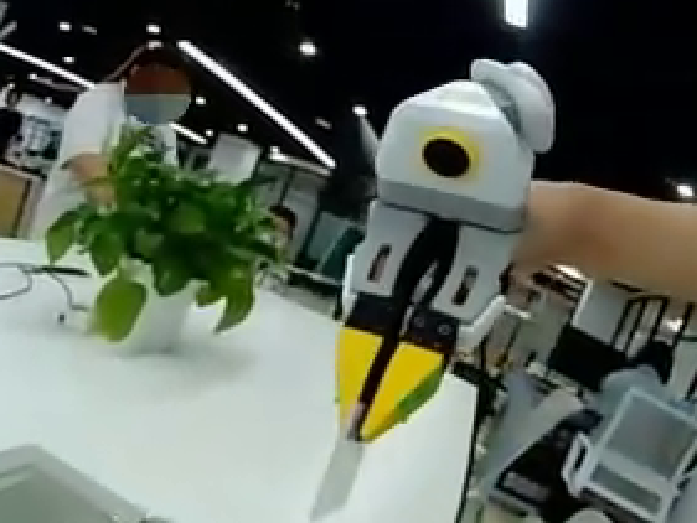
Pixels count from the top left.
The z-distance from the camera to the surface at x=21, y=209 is 414 centimetres.
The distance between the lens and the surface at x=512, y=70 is 25 centimetres.
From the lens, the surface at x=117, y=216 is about 67 centimetres away.
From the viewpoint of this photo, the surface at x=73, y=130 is 150 centimetres away.
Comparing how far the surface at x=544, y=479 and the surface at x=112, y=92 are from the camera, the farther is the surface at x=544, y=479.
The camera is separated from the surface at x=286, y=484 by 49 centimetres.
